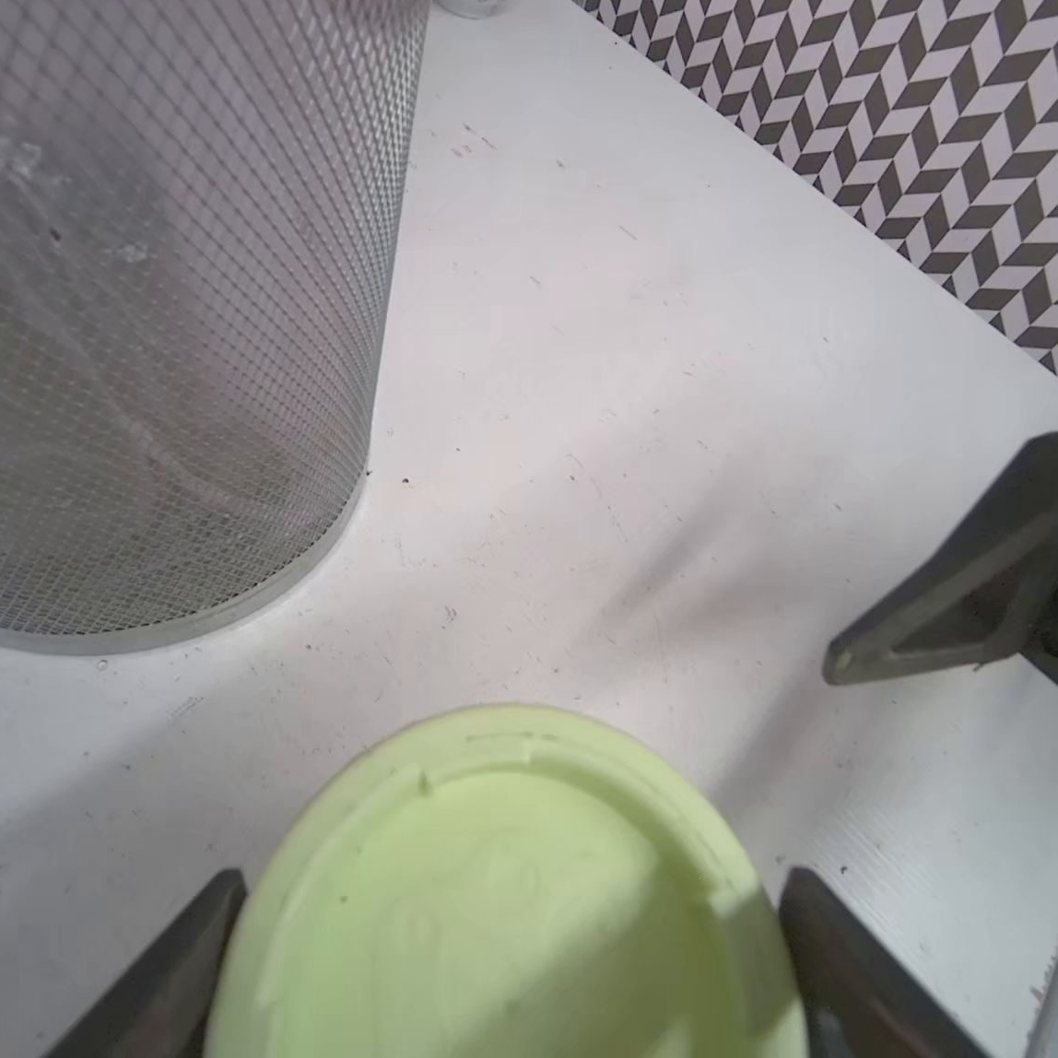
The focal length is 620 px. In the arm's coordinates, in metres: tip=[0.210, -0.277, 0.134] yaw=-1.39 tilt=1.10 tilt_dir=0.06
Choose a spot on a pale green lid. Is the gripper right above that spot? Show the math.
Pale green lid: pixel (508, 894)
Going straight down, the gripper lands at: (471, 894)
Offset right in the picture ≈ 0.006 m
Offset up in the picture ≈ 0.000 m
Picture right, in the arm's axes = (cos(yaw), sin(yaw)) = (cos(-1.39), sin(-1.39)) = (0.180, -0.984)
Picture up, in the arm's axes = (-sin(yaw), cos(yaw)) = (0.984, 0.180)
Move = offset right * picture right + offset up * picture up = 0.006 * (0.180, -0.984) + 0.000 * (0.984, 0.180) = (0.001, -0.006) m
New position = tip + move = (0.210, -0.277) + (0.001, -0.006) = (0.211, -0.283) m
Distance to move = sqrt(0.001^2 + (-0.006)^2) = 0.006 m
Lined up (within 0.02 m)? 0.006 < 0.02, so yes
